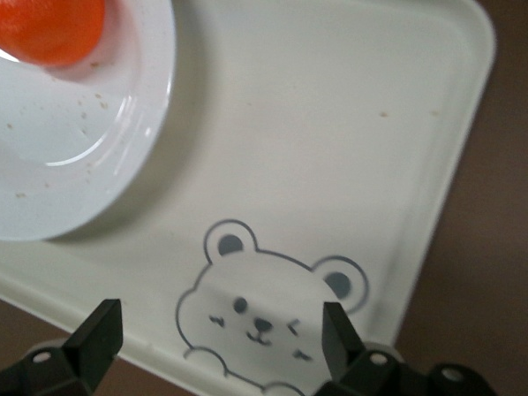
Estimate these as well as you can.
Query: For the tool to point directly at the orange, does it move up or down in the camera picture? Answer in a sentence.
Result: Seen from the hand camera, aiming at the orange calls for a shift up.
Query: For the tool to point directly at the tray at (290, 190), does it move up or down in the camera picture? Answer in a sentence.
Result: Seen from the hand camera, aiming at the tray calls for a shift up.
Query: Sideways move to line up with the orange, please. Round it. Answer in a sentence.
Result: The lateral shift required before the jaws line up with the orange is 4in to the left.
